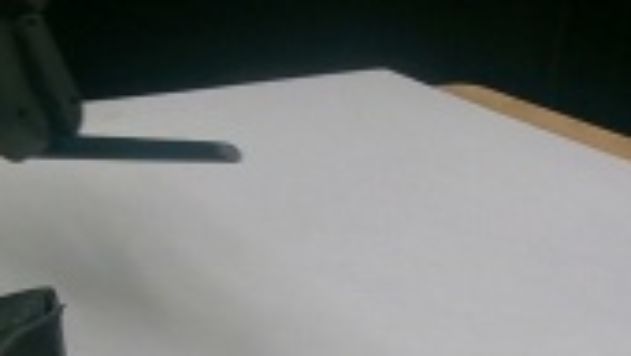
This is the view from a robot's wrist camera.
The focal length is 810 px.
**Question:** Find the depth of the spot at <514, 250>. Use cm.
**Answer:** 39.3 centimetres.

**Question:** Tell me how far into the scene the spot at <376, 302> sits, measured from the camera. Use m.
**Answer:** 0.341 metres.

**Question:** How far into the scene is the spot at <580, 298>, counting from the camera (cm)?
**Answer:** 34.7 centimetres.

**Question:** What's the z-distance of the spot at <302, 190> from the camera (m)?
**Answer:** 0.458 metres.

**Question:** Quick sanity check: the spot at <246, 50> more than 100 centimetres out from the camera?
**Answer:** Yes.

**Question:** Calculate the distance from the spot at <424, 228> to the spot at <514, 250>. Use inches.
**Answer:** 1.9 inches.

